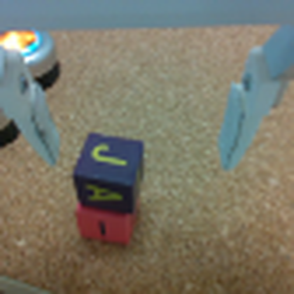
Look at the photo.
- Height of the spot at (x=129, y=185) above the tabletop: 2.6 in
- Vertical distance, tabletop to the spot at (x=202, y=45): 0.0 in
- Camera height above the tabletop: 9.3 in
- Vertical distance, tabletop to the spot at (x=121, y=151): 2.7 in
